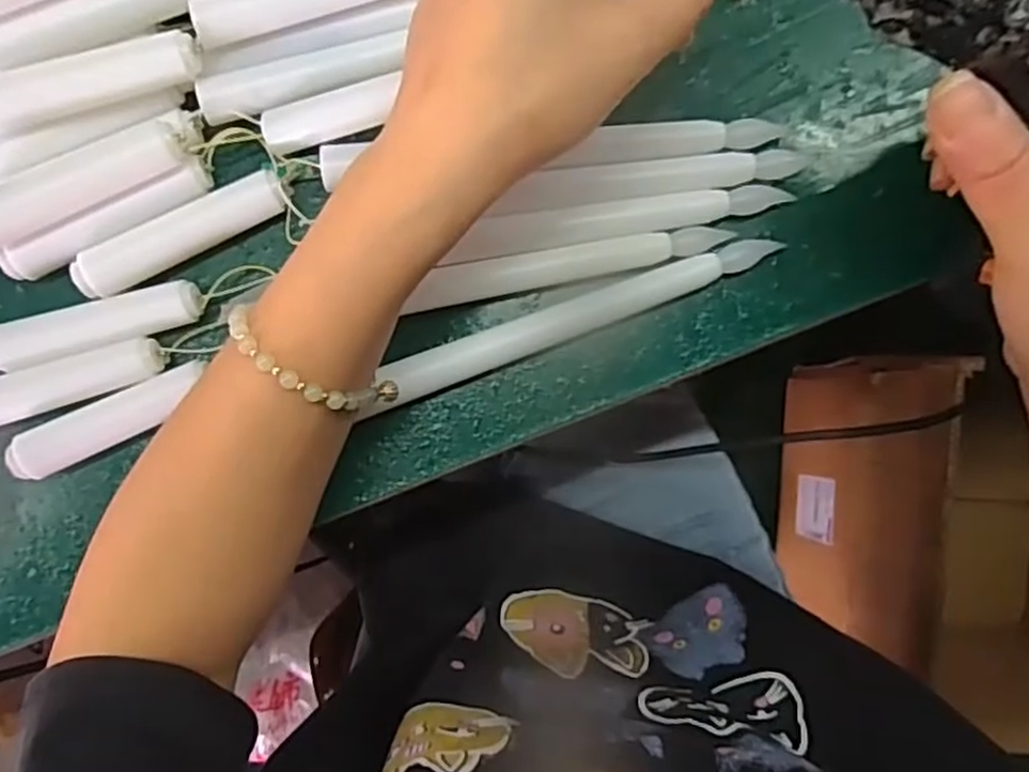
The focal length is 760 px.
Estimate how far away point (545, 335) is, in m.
0.290
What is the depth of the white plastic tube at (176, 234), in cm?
30.1
